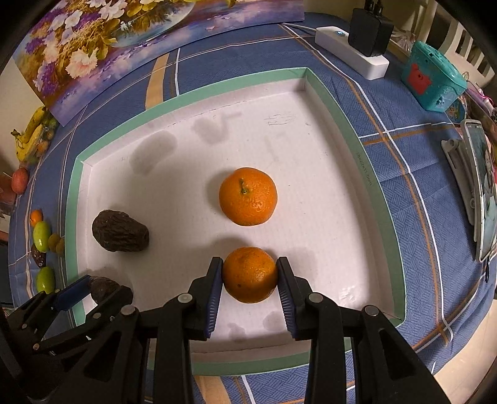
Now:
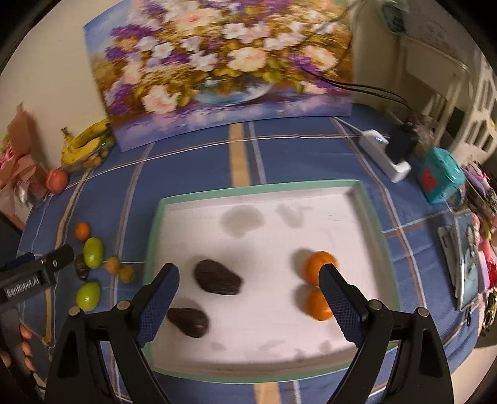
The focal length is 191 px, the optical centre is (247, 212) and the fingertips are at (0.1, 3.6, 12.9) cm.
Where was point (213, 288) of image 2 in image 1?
[110, 245]
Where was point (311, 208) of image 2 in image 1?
[240, 114]
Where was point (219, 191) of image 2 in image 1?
[126, 124]
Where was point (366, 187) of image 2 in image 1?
[324, 79]
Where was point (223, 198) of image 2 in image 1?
[133, 131]
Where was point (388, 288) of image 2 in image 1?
[376, 224]
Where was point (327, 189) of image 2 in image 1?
[263, 86]
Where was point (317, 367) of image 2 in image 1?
[266, 354]
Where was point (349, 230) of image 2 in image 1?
[301, 135]
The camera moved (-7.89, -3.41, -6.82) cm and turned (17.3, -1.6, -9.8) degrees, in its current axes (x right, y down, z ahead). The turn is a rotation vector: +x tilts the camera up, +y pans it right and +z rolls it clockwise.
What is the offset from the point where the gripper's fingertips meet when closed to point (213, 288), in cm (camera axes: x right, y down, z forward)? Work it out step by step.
Same point in image 1: (110, 245)
Lens distortion: too large to triangulate
Depth ≈ 19.0 cm
Right of the camera ≈ -3.6 cm
Down from the camera ≈ 8.0 cm
From the fingertips = (right, down, depth) - fingertips = (-3.6, 8.0, 19.0) - (0.1, 3.6, 12.9) = (-3.7, 4.4, 6.1) cm
Would the fingertips close on that exact spot? no
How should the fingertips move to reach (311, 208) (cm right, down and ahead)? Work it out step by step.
Same point in image 1: (240, 114)
Lens distortion: small
Without the rotation = (240, 114) rotated by (-17.3, 1.6, 9.8) degrees = (256, 179)
Disparity in x = 256 - 311 = -55 px
Pixels from centre = 256 - 247 = 9 px
Depth = (focal length * move right - pixels from centre * move ahead) / disparity = (191 * (-7.89) - 9 * (-6.82)) / (-55) = (-1506.99 - (-61.38)) / (-55) = -1445.61 / (-55) = 26.3 cm
Right of the camera ≈ 9.2 cm
Down from the camera ≈ -0.6 cm
From the fingertips = (right, down, depth) - fingertips = (9.2, -0.6, 26.3) - (0.1, 3.6, 12.9) = (9.1, -4.2, 13.4) cm
Would the fingertips close on that exact spot? no
